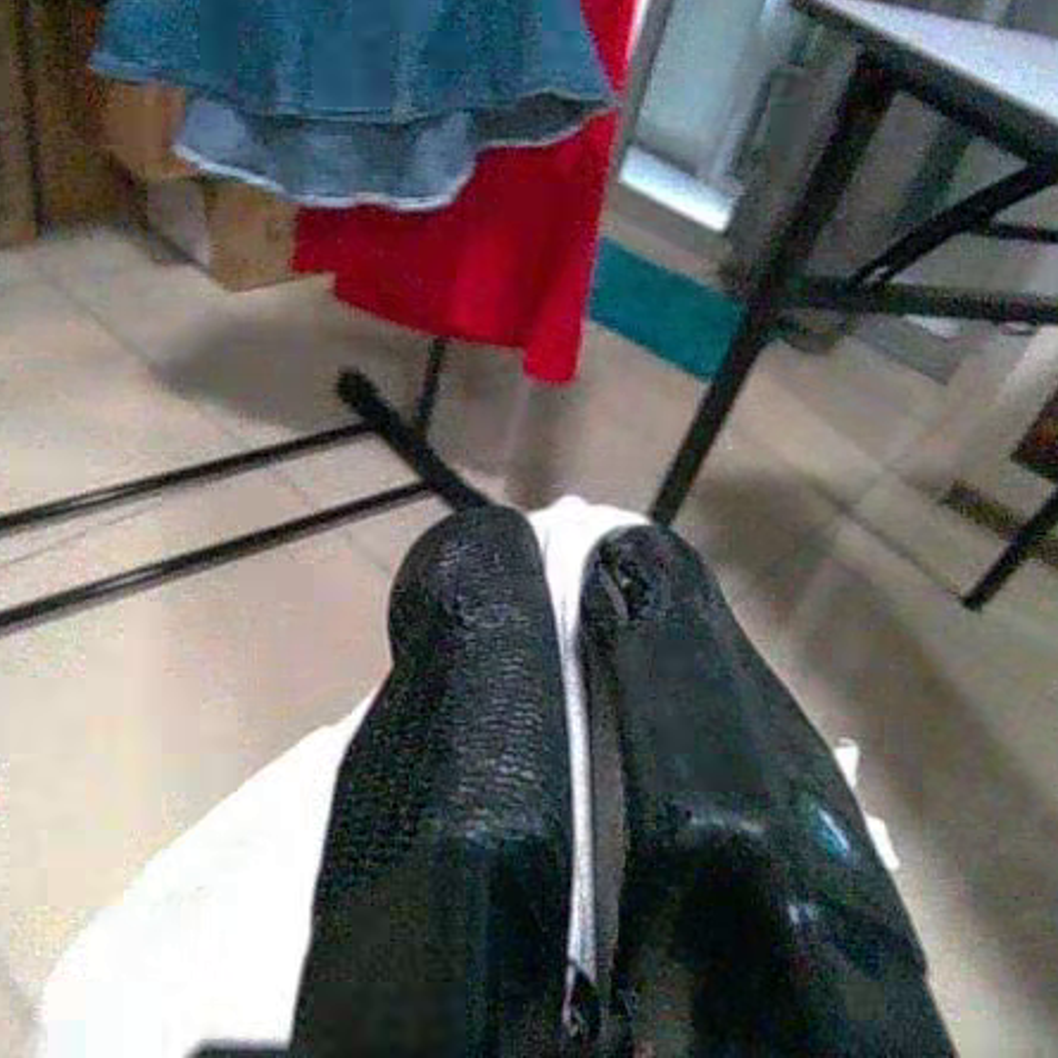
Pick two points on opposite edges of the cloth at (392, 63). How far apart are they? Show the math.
Real size ≈ 42.4 cm
Opposite edges: (93, 63), (597, 63)
Apparent size = 597 − 93 = 504 px
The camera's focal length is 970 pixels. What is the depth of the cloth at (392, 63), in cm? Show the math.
Distance from the camera = focal length × real size / apparent size = 970 × 42.4 / 504 = 81.6 cm
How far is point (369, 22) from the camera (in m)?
0.801
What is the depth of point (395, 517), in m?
1.166
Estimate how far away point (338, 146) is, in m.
0.856
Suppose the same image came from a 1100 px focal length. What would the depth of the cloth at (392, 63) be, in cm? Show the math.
Distance from the camera = focal length × real size / apparent size = 1100 × 42.4 / 504 = 92.5 cm
